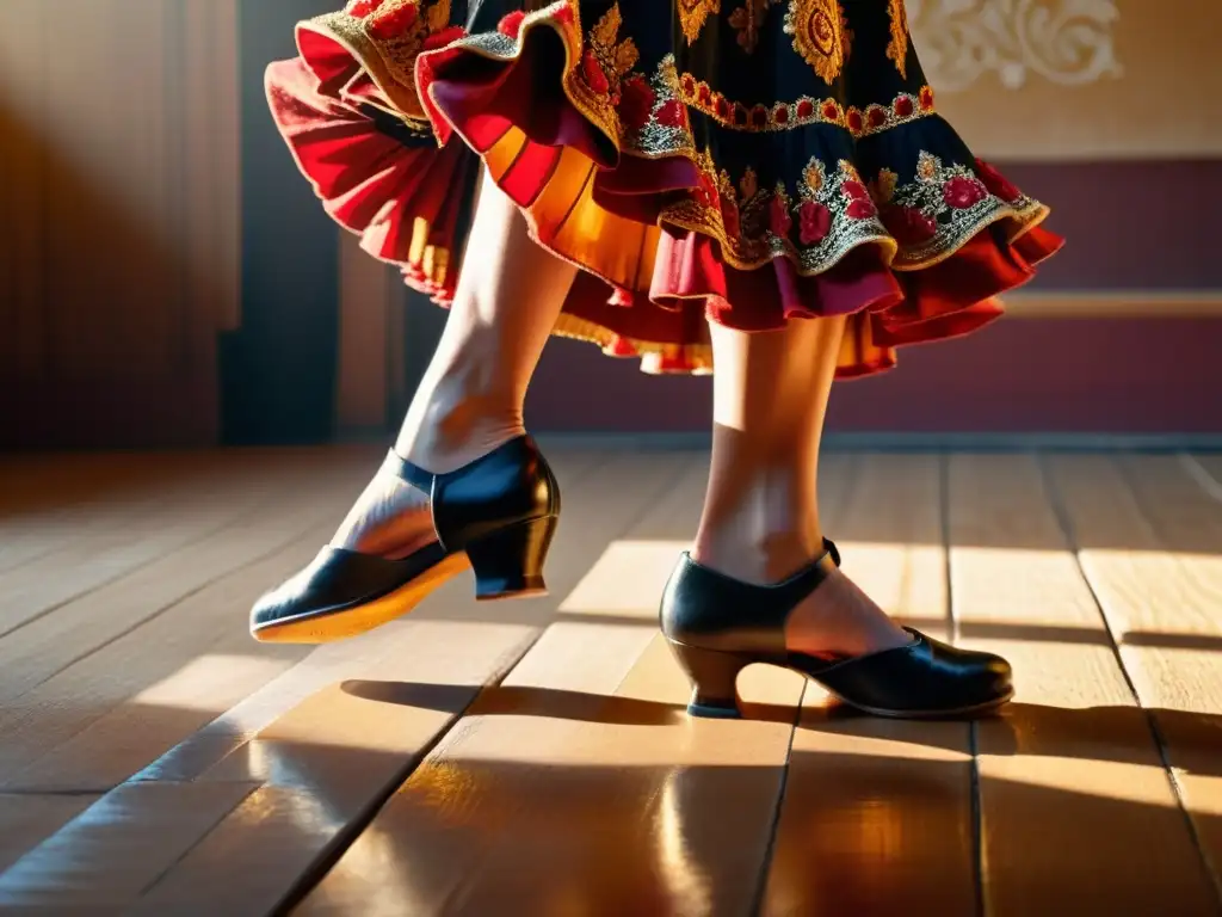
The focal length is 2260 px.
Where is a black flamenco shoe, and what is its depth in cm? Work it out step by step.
Pixel: (862, 681)
Edge pixels: (661, 613), (1011, 696)
Size in pixels = √((1011 - 661)² + (696 - 613)²) = 360 px
Actual size ≈ 24.0 cm
Distance from the camera = focal length · actual size / size in pixels = 2260 · 24.0 / 360 = 150.7 cm
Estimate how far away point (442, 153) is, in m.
1.625
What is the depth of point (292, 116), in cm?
160.7
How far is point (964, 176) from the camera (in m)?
1.498
